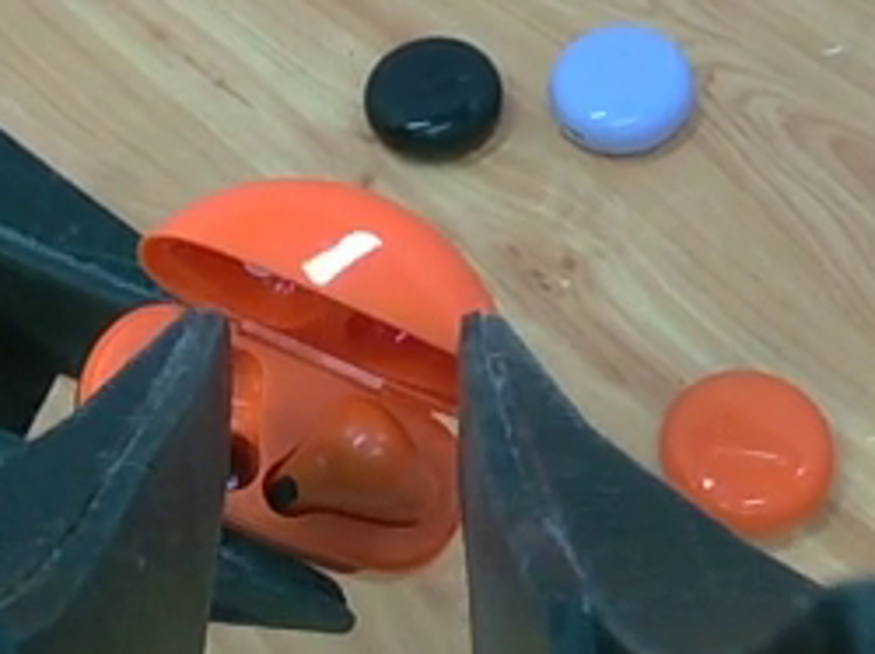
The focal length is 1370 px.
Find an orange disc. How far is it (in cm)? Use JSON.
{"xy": [743, 442], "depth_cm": 38.6}
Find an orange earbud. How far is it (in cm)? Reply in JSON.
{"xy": [351, 470], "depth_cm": 15.7}
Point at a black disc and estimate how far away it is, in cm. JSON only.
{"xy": [435, 96], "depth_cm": 47.7}
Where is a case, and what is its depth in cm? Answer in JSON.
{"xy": [337, 393], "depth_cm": 16.0}
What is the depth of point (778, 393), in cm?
39.5
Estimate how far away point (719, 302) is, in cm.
43.6
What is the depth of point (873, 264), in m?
0.44
